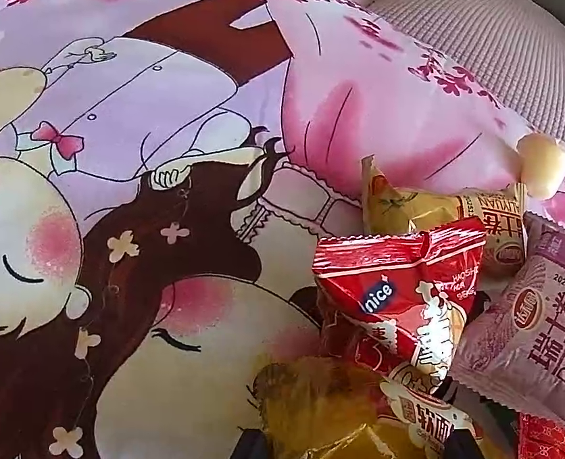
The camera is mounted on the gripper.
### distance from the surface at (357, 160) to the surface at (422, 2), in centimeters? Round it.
33 centimeters

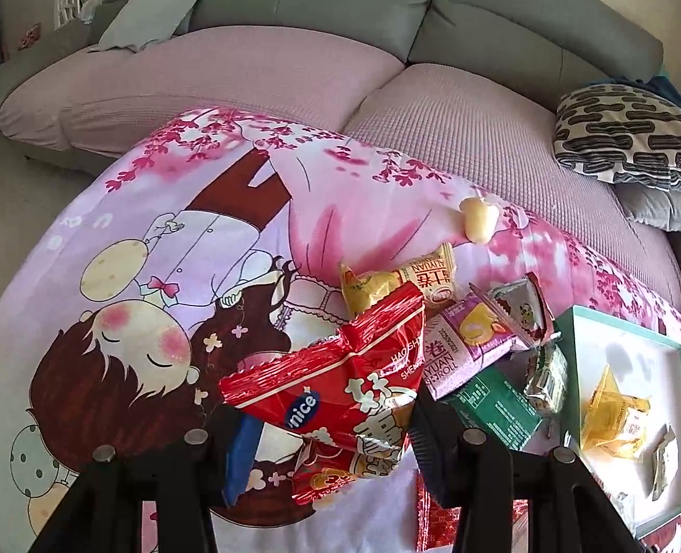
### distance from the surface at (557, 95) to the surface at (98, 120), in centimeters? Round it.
114 centimeters

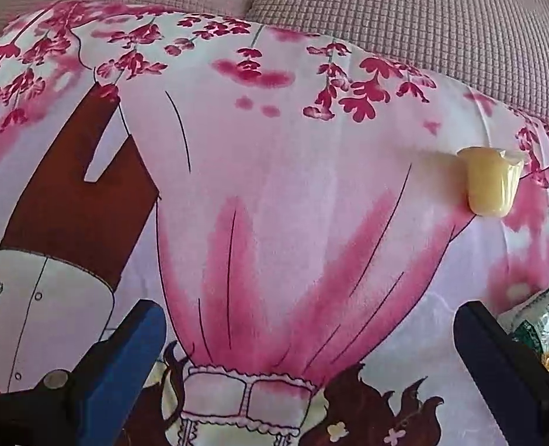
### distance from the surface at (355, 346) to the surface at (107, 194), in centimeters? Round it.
15 centimeters

